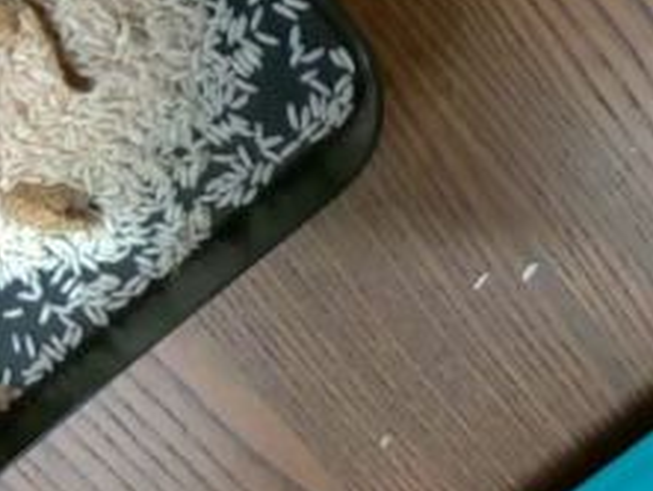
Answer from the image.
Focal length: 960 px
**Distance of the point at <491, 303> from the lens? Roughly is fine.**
The camera is 27 centimeters from the point at <491, 303>.

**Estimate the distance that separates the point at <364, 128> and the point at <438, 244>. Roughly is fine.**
Looks like 4 centimeters.

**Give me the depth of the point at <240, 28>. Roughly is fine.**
Depth: 25 centimeters.

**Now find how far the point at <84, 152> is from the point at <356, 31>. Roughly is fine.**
I'd say 8 centimeters.

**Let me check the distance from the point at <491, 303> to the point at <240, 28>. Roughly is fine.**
They're about 10 centimeters apart.

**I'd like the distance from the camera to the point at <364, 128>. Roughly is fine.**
Maybe 25 centimeters.

